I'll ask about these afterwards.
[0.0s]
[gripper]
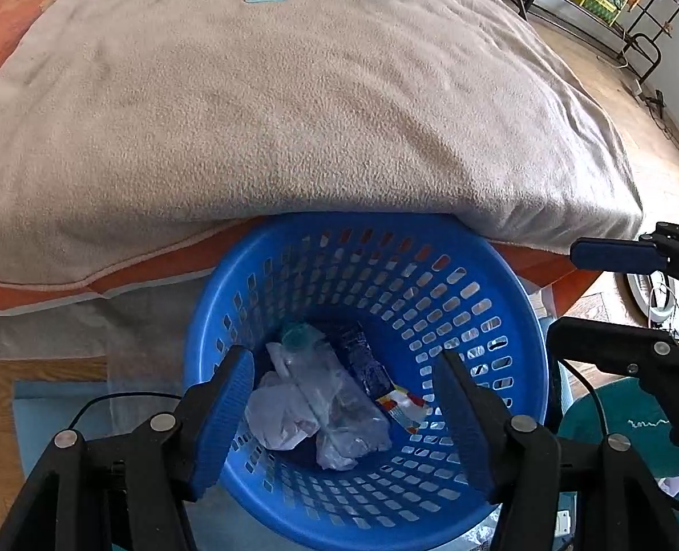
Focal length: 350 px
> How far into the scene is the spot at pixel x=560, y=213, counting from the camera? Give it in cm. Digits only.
24.7
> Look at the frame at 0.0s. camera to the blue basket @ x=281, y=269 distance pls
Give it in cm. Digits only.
28.6
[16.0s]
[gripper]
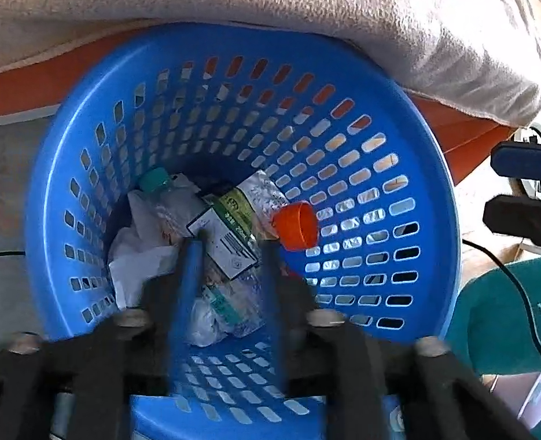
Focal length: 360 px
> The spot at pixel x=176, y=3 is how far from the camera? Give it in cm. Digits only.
12.0
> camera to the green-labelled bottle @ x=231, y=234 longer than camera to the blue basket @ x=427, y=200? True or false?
true
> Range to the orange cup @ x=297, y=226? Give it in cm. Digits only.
32.4
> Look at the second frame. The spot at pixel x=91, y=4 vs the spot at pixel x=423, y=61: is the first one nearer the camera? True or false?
true
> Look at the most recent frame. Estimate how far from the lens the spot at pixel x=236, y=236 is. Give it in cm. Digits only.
29.4
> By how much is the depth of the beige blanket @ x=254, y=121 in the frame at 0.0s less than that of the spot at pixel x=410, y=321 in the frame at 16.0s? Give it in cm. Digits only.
4.1
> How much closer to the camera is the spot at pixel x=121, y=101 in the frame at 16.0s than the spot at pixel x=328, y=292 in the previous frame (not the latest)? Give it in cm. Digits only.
20.9
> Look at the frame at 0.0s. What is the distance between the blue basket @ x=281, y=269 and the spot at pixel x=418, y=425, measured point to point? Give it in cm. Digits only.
23.5
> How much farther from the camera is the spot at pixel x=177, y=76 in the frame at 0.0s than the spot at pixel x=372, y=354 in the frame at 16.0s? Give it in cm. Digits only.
10.6
